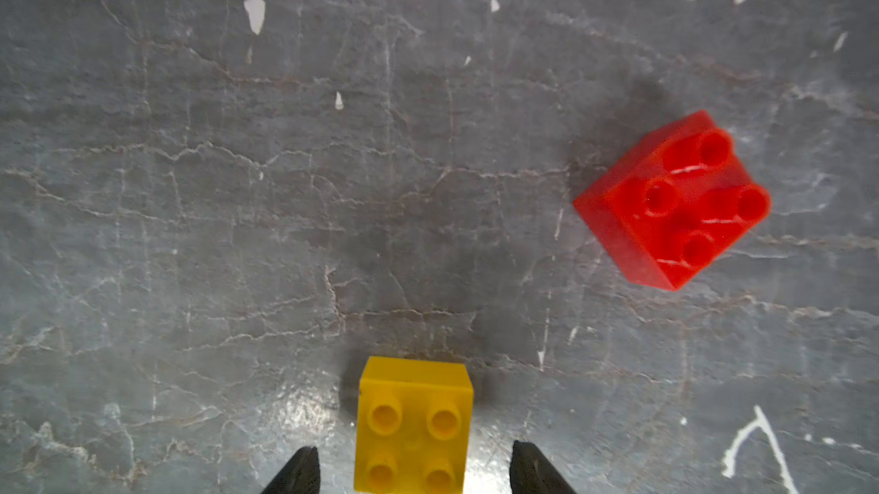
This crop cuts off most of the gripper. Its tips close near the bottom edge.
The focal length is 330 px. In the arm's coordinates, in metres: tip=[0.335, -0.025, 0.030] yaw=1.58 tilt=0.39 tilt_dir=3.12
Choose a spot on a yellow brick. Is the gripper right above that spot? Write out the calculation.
Yellow brick: at (414, 412)
Where the gripper would land: (415, 468)
Gap right in the image ≈ 0.000 m
Gap up in the image ≈ 0.017 m
Image right, in the arm's axes = (cos(yaw), sin(yaw)) = (cos(1.58), sin(1.58)) = (-0.009, 1.000)
Image up, in the arm's axes = (-sin(yaw), cos(yaw)) = (-1.000, -0.009)
Move = gap right × image right + gap up × image up = 0.000 × (-0.009, 1.000) + 0.017 × (-1.000, -0.009) = (-0.017, 0.000) m
Goal = tip + move = (0.335, -0.025) + (-0.017, 0.000) = (0.318, -0.025) m
Distance to move = √((-0.017)² + 0.000²) = 0.017 m
Lined up (within 0.02 m)? 0.017 < 0.02, so yes
